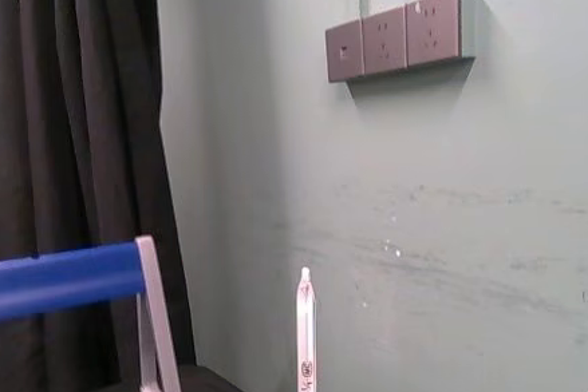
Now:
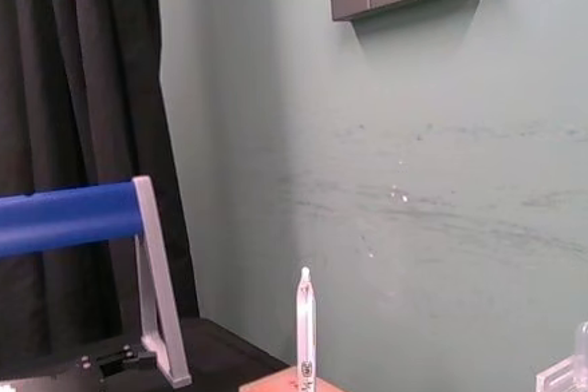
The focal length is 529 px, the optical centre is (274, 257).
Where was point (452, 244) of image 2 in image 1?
[443, 299]
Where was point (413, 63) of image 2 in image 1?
[405, 126]
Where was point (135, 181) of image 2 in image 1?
[138, 241]
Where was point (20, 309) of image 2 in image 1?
[18, 350]
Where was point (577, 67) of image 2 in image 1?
[561, 143]
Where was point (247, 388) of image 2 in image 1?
out of view
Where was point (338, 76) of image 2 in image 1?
[333, 133]
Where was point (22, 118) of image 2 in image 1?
[24, 163]
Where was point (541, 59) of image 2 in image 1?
[527, 133]
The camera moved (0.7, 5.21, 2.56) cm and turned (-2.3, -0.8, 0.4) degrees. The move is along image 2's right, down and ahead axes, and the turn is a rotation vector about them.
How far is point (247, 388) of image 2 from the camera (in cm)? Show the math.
Same point in image 1: out of view, so can't triangulate
Depth by eye: about 58.2 cm
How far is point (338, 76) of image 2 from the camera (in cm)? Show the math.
Same point in image 1: (333, 133)
Lens distortion: small
Without the rotation = (333, 133) rotated by (2.3, 0.8, -0.4) degrees = (340, 110)
Shift in y = 110 - 76 = 34 px
Pixels from centre = 110 - 257 = -147 px
Depth = (focal length * move down - pixels from centre * move ahead) / shift = (529 * 5.21 - (-147) * 2.56) / 34 = (2756.09 - (-376.32)) / 34 = 3132.41 / 34 = 92.1 cm
